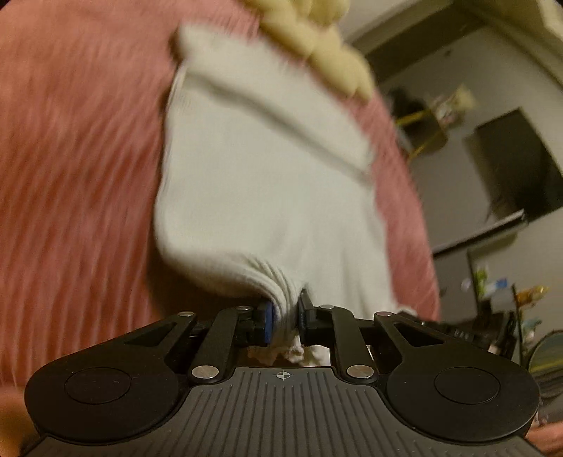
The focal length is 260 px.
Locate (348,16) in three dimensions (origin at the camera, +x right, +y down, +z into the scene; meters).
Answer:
(0.549, -1.792, 1.578)

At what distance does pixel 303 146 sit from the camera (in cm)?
37.8

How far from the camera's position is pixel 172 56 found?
271 millimetres

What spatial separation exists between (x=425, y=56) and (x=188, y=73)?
346.8 centimetres

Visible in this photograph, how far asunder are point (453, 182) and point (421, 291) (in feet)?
6.020

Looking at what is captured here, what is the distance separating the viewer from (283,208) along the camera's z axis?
0.293m

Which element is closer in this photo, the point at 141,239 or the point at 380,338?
the point at 380,338

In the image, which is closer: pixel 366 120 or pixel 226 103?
pixel 226 103

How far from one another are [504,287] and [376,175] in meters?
1.586

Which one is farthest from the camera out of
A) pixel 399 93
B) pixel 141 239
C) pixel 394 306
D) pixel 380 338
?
pixel 399 93

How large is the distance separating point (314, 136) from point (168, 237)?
31.2 centimetres

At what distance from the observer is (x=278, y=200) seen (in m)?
0.293

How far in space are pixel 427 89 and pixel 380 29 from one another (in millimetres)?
1543

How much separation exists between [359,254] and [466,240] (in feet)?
5.057

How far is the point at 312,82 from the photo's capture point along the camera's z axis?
52.7cm

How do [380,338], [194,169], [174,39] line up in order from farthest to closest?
[174,39] → [194,169] → [380,338]

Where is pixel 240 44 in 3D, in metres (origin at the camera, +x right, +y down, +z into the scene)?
(-0.074, -0.329, 0.369)

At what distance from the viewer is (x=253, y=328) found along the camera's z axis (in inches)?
3.89

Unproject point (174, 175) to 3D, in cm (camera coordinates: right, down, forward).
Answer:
(-9.2, -4.9, 20.7)

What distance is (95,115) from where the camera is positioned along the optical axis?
175 mm

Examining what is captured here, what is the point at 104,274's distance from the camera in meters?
0.156

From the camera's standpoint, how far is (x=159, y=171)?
212 mm

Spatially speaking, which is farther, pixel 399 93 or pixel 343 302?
pixel 399 93
